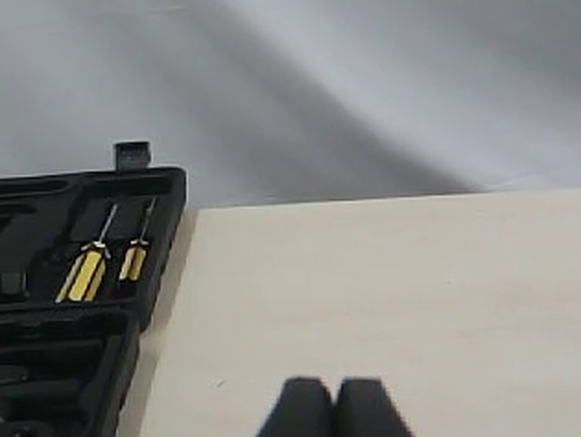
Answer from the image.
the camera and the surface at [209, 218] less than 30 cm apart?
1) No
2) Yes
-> 1) No
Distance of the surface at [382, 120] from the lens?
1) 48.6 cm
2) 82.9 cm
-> 2) 82.9 cm
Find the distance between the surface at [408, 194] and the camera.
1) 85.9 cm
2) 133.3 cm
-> 1) 85.9 cm
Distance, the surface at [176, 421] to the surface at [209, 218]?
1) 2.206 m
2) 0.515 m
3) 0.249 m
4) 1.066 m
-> 3) 0.249 m
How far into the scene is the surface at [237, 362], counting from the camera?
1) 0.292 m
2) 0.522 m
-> 2) 0.522 m
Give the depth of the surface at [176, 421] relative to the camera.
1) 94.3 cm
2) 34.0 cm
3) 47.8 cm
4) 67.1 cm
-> 3) 47.8 cm
